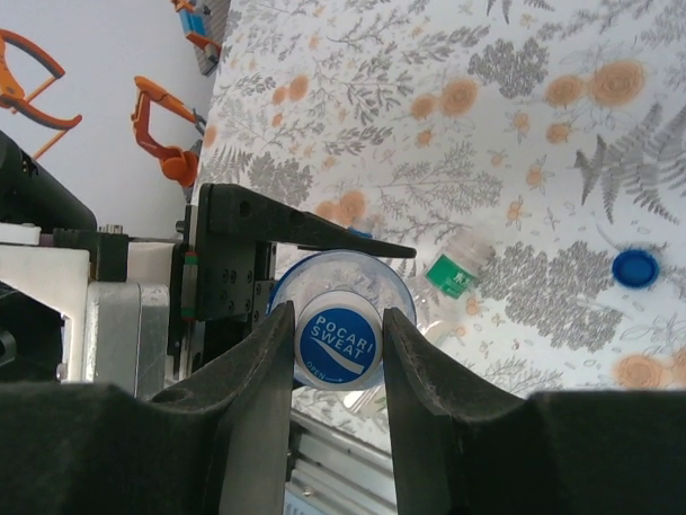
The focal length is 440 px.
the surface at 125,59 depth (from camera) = 73.8 cm
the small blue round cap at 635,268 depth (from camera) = 33.9 cm
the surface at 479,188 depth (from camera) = 43.5 cm
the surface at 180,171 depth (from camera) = 83.3 cm
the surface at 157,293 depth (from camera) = 14.4 cm
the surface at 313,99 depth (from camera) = 61.2 cm
